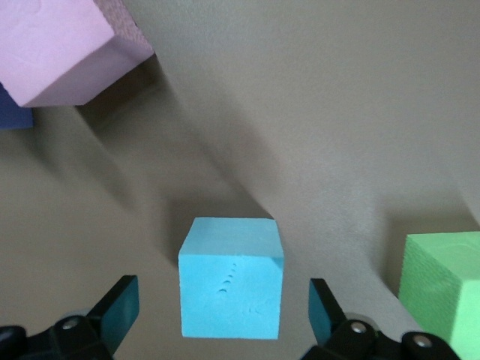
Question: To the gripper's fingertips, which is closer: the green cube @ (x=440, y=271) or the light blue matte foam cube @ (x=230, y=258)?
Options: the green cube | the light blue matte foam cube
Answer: the light blue matte foam cube

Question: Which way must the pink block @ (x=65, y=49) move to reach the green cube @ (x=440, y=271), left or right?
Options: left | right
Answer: right

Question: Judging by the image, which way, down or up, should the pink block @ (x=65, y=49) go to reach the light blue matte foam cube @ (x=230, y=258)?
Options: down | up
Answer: down

